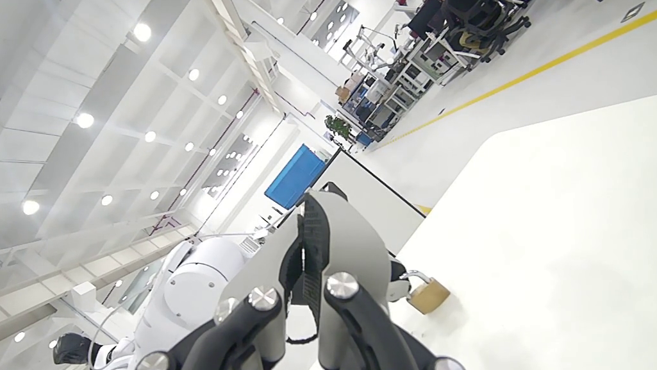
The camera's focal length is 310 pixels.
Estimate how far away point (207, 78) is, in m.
5.714
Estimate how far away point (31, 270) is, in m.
4.697
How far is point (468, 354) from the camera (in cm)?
28.8
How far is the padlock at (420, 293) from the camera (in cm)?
37.4
